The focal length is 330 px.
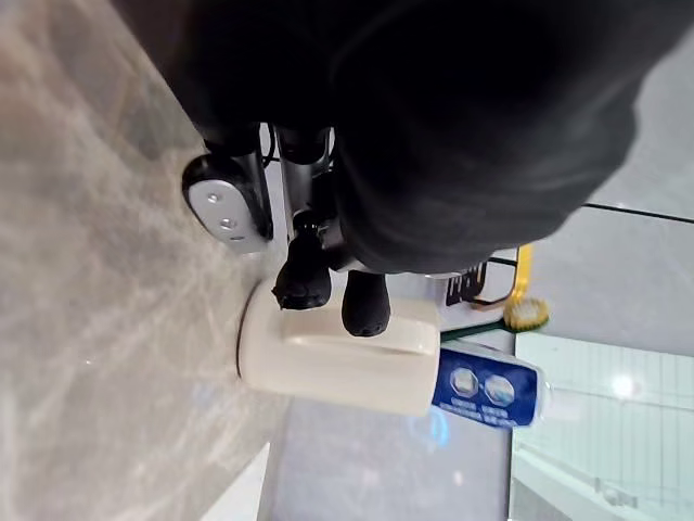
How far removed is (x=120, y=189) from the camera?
0.089 meters

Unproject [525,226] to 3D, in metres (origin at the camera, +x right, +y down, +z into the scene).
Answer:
(0.031, -0.009, 0.060)

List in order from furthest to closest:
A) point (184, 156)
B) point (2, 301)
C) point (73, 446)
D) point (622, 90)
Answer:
point (184, 156)
point (73, 446)
point (2, 301)
point (622, 90)

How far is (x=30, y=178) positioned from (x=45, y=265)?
18 mm

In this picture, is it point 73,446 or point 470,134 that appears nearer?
point 470,134

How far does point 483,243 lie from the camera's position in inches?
2.53

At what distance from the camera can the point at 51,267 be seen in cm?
7.2

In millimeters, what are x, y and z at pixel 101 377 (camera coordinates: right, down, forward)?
(-71, 29, 92)

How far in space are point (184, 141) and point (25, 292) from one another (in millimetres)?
69

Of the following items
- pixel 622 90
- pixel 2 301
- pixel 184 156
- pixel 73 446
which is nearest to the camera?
pixel 622 90

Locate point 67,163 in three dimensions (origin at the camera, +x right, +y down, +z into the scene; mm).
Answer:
(-64, -25, 72)

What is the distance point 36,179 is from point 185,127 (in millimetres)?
58

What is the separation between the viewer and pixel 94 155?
3.13 inches

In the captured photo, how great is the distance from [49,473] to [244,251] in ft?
0.262

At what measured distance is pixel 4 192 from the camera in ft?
0.198

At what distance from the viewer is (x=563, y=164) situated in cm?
4.8

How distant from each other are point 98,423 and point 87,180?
6.6 centimetres

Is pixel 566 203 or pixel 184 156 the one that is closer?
pixel 566 203

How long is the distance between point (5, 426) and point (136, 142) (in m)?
0.073

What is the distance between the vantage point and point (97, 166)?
0.264 ft

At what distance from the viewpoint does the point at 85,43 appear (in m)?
0.072

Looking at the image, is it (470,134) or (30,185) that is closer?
(470,134)

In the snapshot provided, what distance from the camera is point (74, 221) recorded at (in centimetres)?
7.6
